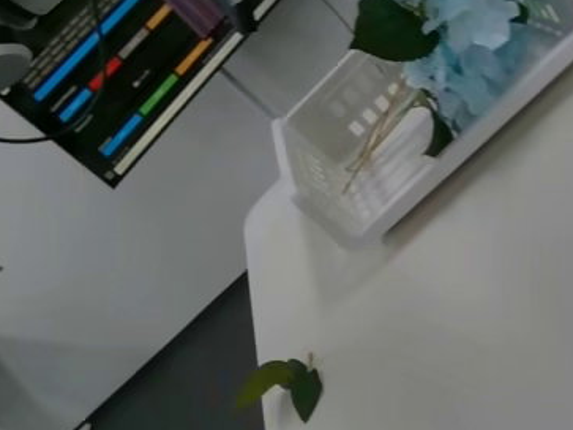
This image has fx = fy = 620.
[request] Please work out how wide the large green leaf at pixel x=382, y=26 is. Give it in inches.
[reply] 2.1 in
[request] Give the true size of the large green leaf at pixel x=382, y=26 along its longest axis. Give it in inches.
[reply] 3.2 in
[request] Depth to the large green leaf at pixel x=382, y=26, please. Give it in inches.
[reply] 23.4 in
